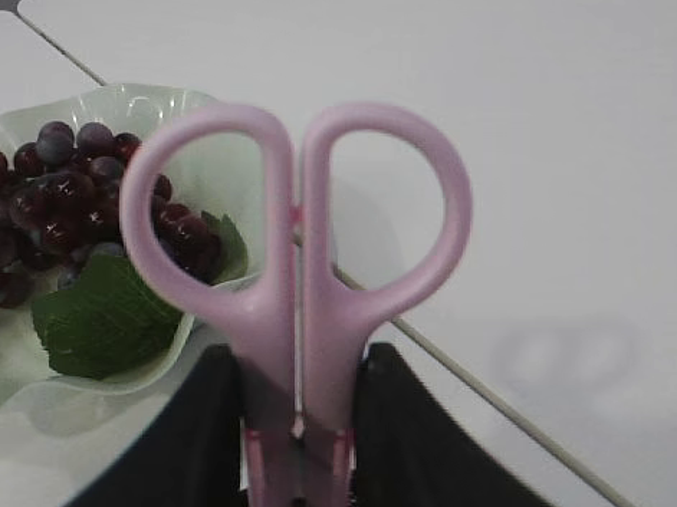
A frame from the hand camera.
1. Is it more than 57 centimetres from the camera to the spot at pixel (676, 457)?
Nope.
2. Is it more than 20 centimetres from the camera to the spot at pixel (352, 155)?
Yep.
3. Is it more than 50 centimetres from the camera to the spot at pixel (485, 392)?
Nope.
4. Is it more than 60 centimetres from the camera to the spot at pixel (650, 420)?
Nope.
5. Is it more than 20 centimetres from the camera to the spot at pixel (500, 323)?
Yep.
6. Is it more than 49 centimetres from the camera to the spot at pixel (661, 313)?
Nope.
